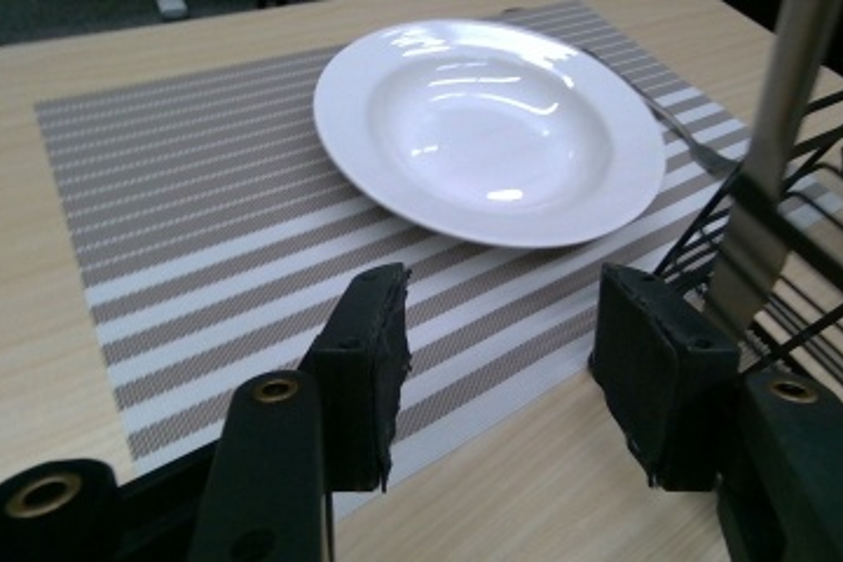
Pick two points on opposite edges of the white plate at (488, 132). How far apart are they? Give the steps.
Actual span ≈ 20.5 cm
Opposite edges: (316, 86), (659, 180)
Span in pixels = √((659 − 316)² + (180 − 86)²) = 356 px
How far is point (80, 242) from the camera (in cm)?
25.0
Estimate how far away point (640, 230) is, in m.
0.315
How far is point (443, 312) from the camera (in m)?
0.258
